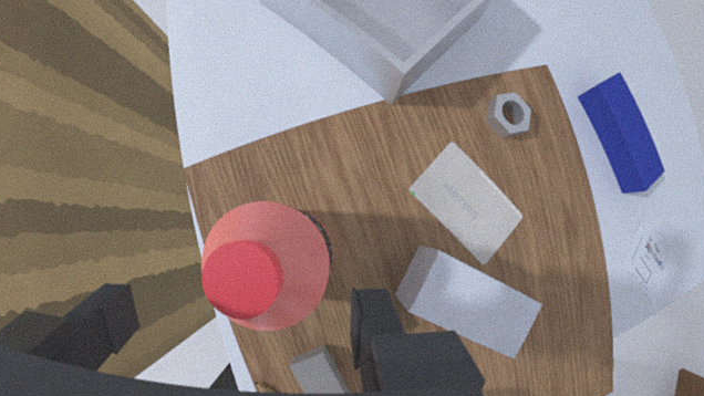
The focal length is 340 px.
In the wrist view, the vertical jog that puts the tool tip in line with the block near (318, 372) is 11 centimeters down.
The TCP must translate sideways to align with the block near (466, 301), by 12 centimeters right.
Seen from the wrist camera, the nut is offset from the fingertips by 19 centimeters right.
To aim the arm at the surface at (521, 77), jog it 21 centimeters right and 12 centimeters up.
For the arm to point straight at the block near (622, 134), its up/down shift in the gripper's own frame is 8 centimeters up.
